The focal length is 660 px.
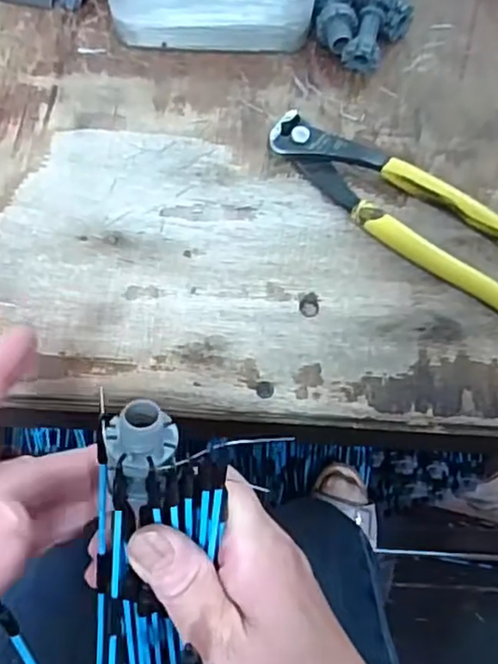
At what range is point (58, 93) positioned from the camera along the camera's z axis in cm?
38.4

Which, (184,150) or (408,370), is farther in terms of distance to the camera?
(184,150)

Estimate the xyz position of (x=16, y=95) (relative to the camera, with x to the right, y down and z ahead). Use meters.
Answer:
(-0.132, -0.135, 0.384)

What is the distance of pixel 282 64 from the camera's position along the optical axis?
403mm

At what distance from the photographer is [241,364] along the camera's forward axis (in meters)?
0.318

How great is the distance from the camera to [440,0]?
0.439m

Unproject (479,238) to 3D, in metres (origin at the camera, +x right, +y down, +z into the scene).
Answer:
(0.124, -0.050, 0.358)

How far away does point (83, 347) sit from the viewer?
1.043 ft

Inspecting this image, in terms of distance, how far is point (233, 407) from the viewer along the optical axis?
309mm

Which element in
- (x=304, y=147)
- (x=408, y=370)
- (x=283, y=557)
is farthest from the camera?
(x=304, y=147)

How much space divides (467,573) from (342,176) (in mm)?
840

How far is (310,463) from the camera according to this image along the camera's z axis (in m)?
0.860

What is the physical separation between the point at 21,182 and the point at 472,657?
961 millimetres

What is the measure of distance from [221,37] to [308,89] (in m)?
0.059

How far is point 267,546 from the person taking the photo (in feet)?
0.744

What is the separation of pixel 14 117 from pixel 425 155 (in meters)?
0.232

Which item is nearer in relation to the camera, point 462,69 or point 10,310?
point 10,310

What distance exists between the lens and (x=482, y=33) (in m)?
0.427

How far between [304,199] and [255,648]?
0.767ft

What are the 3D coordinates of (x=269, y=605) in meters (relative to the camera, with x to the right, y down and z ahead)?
(0.007, 0.093, 0.218)

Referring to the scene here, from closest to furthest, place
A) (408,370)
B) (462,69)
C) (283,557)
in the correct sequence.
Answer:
(283,557), (408,370), (462,69)

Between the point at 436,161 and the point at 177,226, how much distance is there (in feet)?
0.499

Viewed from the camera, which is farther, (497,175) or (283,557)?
(497,175)
